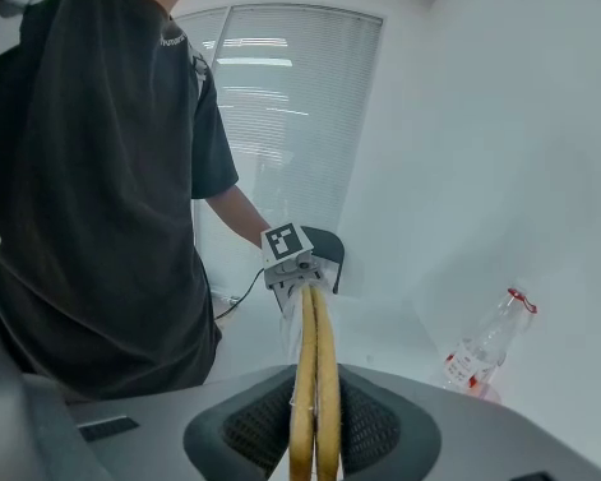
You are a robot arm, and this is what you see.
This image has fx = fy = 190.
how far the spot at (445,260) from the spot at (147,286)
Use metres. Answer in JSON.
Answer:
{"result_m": 0.688}
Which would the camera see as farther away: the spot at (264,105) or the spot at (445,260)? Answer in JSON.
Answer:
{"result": "spot at (264,105)"}
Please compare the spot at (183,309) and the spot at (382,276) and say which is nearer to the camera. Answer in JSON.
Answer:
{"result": "spot at (183,309)"}
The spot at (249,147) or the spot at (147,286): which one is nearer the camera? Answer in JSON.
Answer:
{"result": "spot at (147,286)"}
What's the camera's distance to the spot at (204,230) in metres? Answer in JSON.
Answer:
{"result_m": 1.651}
